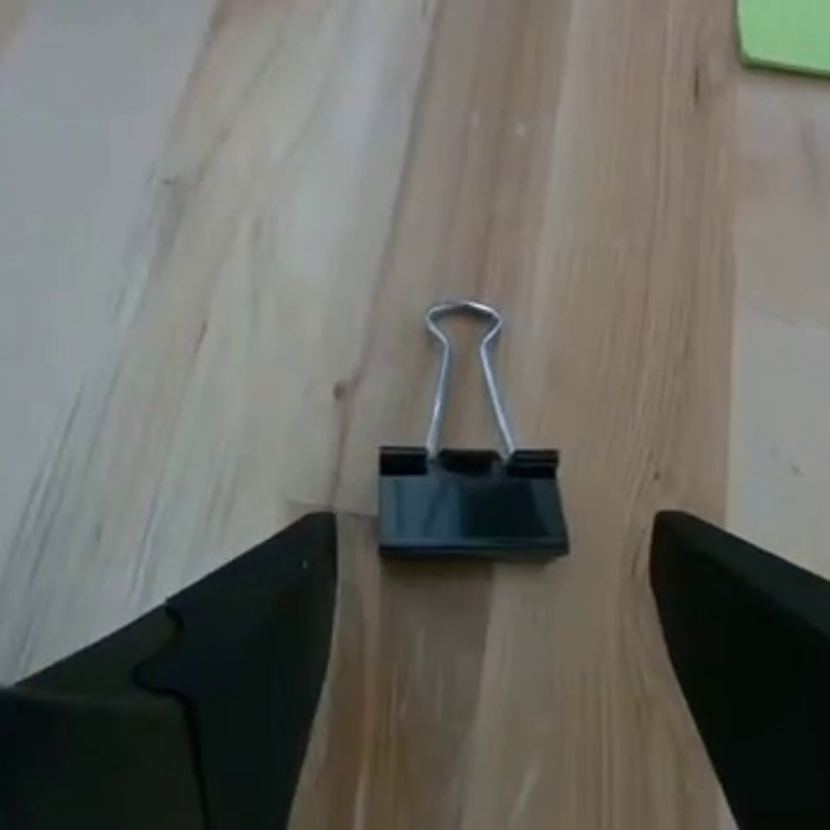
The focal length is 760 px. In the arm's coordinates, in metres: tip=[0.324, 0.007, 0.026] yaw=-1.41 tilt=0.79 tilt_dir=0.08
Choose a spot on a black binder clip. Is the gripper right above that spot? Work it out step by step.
Black binder clip: pixel (473, 505)
Where the gripper would land: (471, 597)
Error right in the picture: about -0.001 m
Error up in the picture: about 0.014 m
Picture right, in the arm's axes = (cos(yaw), sin(yaw)) = (cos(-1.41), sin(-1.41)) = (0.160, -0.987)
Picture up, in the arm's axes = (-sin(yaw), cos(yaw)) = (0.987, 0.160)
Move = error right * picture right + error up * picture up = -0.001 * (0.160, -0.987) + 0.014 * (0.987, 0.160) = (0.014, 0.003) m
Target = tip + move = (0.324, 0.007) + (0.014, 0.003) = (0.338, 0.010) m
Distance to move = sqrt(0.014^2 + 0.003^2) = 0.014 m
Lined up (within 0.02 m)? 0.014 < 0.02, so yes
